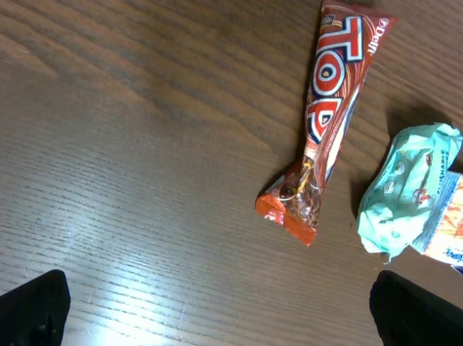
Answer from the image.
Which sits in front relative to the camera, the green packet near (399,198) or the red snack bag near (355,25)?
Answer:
The closer one is the red snack bag.
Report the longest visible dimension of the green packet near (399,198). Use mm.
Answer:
Somewhere around 107 millimetres.
